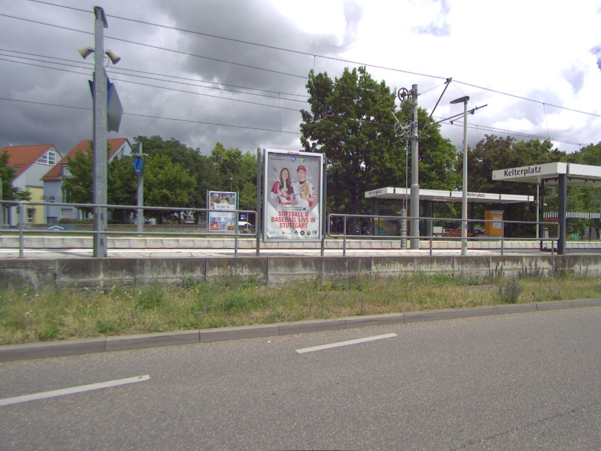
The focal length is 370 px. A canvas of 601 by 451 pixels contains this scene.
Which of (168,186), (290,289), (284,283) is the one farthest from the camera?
(168,186)

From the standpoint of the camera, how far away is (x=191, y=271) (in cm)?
701

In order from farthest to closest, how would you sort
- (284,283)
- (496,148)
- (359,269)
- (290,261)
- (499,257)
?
(496,148), (499,257), (359,269), (290,261), (284,283)

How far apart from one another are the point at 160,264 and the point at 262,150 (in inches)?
113

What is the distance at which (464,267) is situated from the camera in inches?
366

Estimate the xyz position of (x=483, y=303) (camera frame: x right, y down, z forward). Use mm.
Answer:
(3214, 1324, 6336)

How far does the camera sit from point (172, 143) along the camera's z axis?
46.1 m

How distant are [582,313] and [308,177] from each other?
18.8 ft

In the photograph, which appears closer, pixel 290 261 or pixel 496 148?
pixel 290 261

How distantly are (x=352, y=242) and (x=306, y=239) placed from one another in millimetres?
10469

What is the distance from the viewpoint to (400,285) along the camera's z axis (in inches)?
275

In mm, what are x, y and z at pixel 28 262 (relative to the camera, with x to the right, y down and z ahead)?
(-4379, 573, 6196)

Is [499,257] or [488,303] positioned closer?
[488,303]

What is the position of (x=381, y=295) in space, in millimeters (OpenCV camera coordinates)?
(1480, 1216, 6633)

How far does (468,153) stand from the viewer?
1264 inches

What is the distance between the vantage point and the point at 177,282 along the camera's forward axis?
22.9 ft

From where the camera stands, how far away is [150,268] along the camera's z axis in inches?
268

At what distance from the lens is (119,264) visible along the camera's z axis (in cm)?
664

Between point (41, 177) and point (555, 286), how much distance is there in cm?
6031

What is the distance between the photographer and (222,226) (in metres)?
18.1

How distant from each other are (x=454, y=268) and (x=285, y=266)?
14.6ft

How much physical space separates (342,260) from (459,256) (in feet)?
10.9

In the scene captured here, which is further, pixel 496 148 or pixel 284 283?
pixel 496 148
